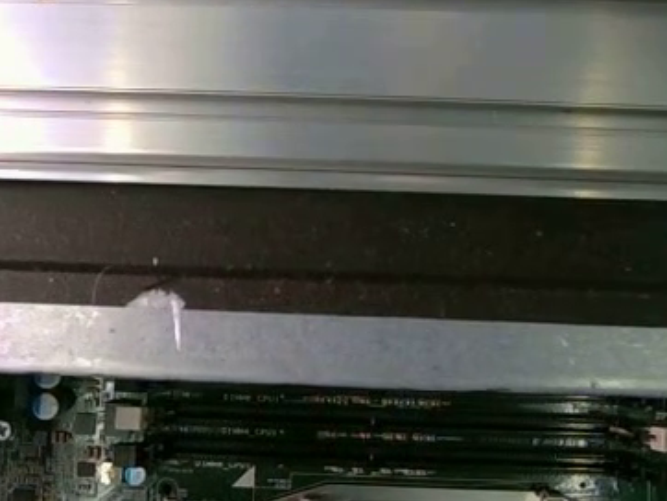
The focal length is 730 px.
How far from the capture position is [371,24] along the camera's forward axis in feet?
0.84

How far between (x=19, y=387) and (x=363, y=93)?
149 mm

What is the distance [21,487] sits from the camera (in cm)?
20.9

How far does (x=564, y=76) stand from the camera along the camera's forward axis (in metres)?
0.26

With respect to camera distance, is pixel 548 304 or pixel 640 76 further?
pixel 640 76

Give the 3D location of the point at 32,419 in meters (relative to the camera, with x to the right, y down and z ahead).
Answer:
(-0.090, 0.050, 0.211)

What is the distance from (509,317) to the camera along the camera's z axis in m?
0.07

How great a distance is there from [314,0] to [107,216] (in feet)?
0.68

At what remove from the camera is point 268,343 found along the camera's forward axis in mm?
69

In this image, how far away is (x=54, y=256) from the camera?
0.07 metres

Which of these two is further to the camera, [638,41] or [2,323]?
[638,41]

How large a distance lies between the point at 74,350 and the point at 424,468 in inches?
6.48

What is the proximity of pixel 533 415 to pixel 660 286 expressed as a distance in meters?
0.15

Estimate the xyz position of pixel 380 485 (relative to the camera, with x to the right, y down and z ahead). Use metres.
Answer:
(0.013, 0.069, 0.214)

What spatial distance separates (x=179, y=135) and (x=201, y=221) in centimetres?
19.4

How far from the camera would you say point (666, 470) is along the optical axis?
8.66 inches

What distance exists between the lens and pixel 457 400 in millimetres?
216

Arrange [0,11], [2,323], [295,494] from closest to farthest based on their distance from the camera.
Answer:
[2,323]
[295,494]
[0,11]

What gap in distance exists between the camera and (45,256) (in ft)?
0.22

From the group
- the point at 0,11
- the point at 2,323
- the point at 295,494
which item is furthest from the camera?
the point at 0,11

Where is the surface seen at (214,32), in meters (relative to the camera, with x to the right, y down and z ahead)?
(-0.042, -0.077, 0.254)

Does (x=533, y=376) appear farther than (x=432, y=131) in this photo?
No

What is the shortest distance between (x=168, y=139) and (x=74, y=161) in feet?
0.11
